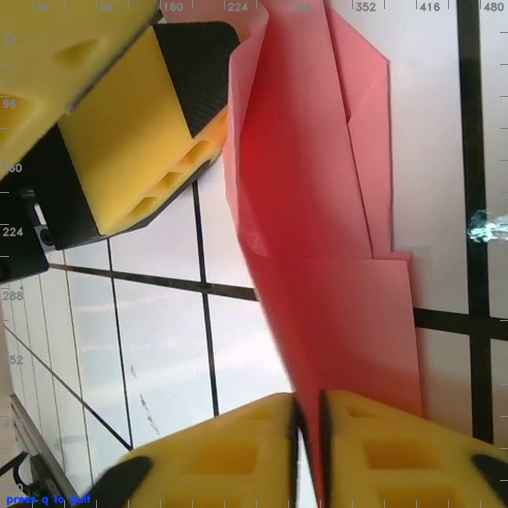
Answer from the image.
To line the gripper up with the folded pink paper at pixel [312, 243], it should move 0.1 cm to the right and 3.1 cm up.
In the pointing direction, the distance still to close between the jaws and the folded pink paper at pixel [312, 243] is 2.2 cm.
